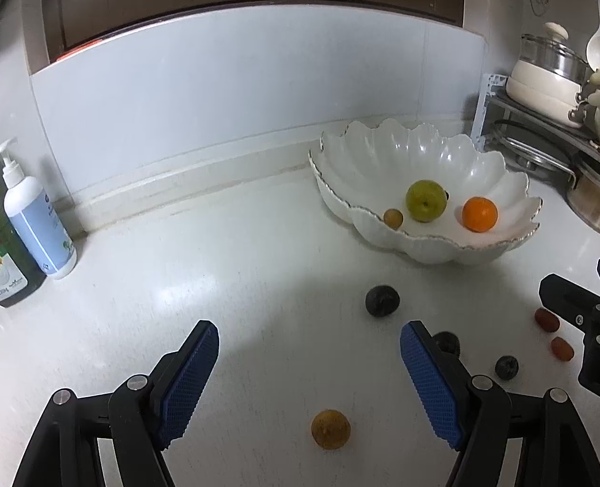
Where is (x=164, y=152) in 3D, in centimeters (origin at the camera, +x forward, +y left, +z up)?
(35.2, 18.6, 12.4)

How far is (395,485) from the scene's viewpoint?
135 millimetres

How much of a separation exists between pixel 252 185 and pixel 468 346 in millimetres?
338

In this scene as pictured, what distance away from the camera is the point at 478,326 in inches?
8.72

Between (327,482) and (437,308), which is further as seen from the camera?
(437,308)

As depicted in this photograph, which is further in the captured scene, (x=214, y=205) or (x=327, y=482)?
(x=214, y=205)

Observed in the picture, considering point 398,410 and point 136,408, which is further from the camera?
point 398,410

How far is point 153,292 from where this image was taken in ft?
0.880

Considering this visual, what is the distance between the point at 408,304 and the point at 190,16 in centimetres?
40.2

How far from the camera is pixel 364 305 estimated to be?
250 mm

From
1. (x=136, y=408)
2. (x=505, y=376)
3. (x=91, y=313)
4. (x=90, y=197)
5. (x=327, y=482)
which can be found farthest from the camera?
(x=90, y=197)

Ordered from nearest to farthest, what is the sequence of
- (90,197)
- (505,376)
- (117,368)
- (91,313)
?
(505,376) < (117,368) < (91,313) < (90,197)

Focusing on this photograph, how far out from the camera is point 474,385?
6.7 cm

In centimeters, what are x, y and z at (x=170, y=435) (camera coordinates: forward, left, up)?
(6.2, 3.6, -5.3)

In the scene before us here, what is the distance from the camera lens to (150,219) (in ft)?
1.185

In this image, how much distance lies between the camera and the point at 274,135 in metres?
0.403

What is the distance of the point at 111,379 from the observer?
0.194 meters

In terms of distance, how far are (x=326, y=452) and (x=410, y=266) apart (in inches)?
7.68

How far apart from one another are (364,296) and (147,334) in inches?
7.97

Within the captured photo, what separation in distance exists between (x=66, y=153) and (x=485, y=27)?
777 millimetres

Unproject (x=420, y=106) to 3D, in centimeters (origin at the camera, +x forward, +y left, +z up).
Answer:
(46.3, -22.0, 25.4)

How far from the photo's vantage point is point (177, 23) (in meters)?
0.250

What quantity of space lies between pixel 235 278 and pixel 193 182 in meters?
0.180
